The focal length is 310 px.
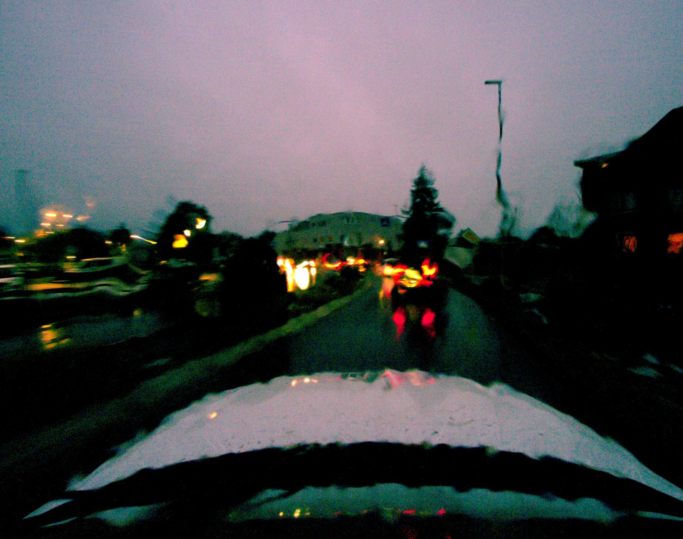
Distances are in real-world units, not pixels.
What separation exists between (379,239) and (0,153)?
213 ft

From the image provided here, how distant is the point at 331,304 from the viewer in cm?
959

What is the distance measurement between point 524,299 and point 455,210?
26.4 ft

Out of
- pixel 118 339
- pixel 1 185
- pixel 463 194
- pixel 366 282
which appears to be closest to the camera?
pixel 1 185

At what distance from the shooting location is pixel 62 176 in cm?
290

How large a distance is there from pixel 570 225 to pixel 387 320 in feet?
30.8

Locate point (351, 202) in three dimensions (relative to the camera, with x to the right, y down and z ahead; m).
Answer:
(1.07, -6.37, 29.37)

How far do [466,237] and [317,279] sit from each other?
8780 mm

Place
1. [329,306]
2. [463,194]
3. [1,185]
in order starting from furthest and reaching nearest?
1. [463,194]
2. [329,306]
3. [1,185]

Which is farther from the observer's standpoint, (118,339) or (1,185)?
(118,339)

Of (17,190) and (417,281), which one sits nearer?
(17,190)

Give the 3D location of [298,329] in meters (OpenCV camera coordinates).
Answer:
(-0.92, 1.31, 7.00)

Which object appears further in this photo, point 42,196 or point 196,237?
point 196,237

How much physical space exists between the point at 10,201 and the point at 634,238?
13.2 m

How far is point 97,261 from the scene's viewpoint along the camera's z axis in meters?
33.3

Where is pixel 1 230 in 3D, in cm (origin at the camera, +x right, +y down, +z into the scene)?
(-280, -33, 273)

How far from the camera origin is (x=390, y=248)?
204ft

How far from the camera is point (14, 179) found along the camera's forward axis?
2731 millimetres

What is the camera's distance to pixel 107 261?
111 ft

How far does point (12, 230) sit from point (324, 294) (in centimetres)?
780

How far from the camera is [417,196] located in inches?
1635

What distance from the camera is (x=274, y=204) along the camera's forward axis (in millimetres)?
34709

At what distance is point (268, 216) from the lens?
34860mm
